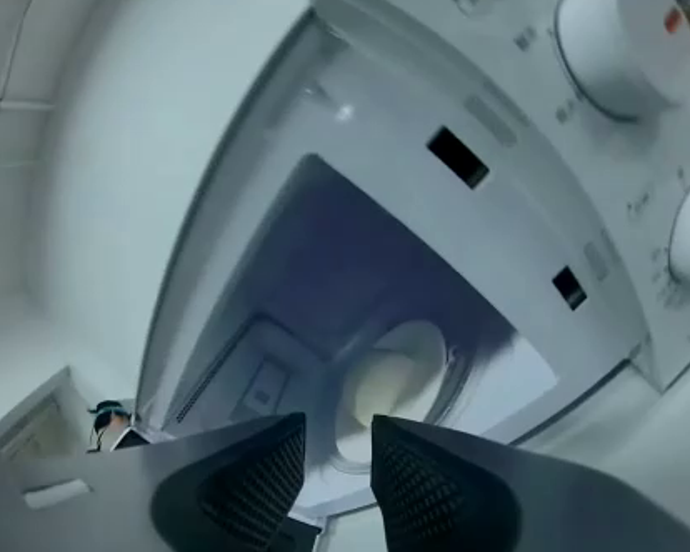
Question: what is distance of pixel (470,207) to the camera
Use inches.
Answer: Close to 3.4 inches.

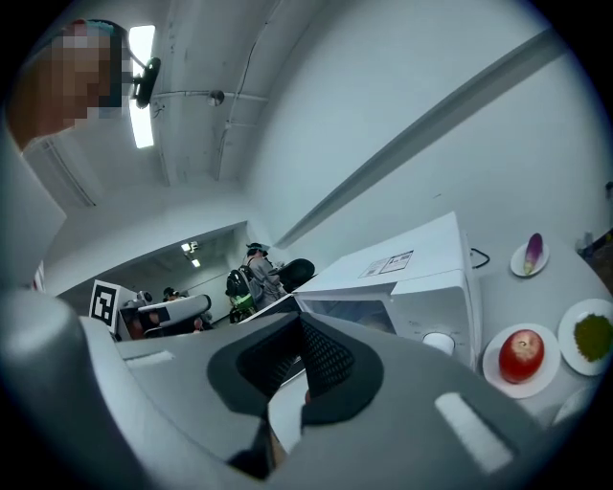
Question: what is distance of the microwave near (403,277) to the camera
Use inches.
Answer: Close to 6.3 inches.

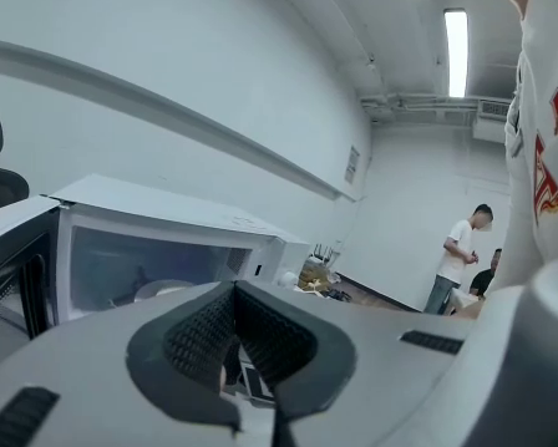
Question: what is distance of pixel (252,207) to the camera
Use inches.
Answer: Close to 72.9 inches.

